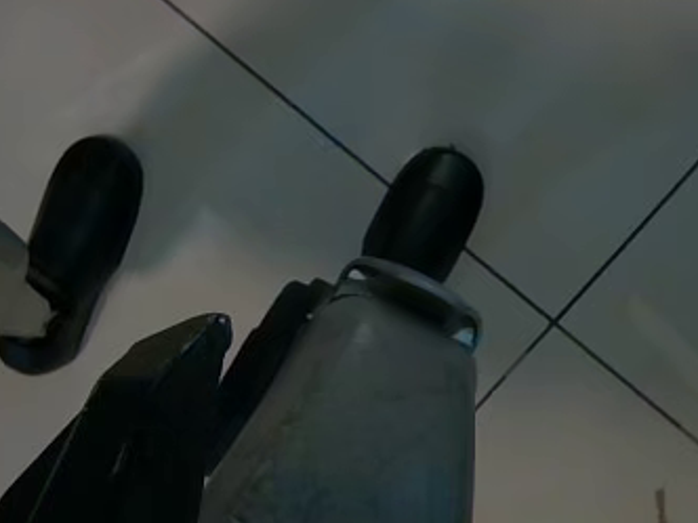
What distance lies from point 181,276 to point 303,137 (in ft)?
0.462

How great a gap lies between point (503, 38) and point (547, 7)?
0.123 feet

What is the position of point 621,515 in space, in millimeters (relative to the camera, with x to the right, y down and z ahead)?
(214, 199, 664)

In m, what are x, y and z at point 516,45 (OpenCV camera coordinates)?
(0.118, -0.153, 0.588)

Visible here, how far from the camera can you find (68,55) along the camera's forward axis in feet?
2.078

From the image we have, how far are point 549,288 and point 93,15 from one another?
15.36 inches

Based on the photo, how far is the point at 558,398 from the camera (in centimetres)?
64.9

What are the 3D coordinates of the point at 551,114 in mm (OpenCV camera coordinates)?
(146, -106, 597)

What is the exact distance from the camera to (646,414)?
644 millimetres

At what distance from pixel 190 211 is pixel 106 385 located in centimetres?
56.1

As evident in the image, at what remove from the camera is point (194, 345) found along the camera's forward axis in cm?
10.4

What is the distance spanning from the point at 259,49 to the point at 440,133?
0.471 ft

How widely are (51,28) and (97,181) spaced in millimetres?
120

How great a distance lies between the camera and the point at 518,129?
602 mm

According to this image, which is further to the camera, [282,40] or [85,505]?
[282,40]

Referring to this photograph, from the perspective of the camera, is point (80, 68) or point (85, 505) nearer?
point (85, 505)

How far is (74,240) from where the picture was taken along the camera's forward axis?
24.48 inches

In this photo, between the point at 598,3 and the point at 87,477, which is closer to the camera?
the point at 87,477

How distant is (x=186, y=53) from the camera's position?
2.032 ft

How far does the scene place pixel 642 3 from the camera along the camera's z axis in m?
0.573

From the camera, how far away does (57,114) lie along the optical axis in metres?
0.643
